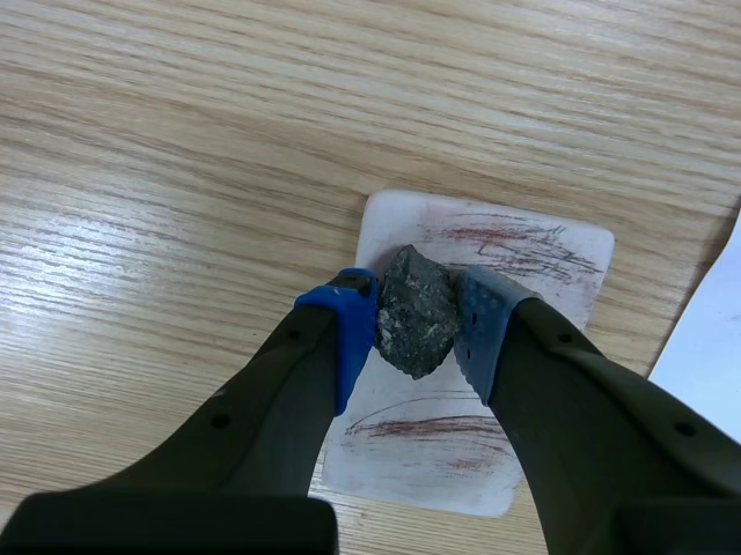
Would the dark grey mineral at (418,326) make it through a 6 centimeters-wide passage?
Yep.
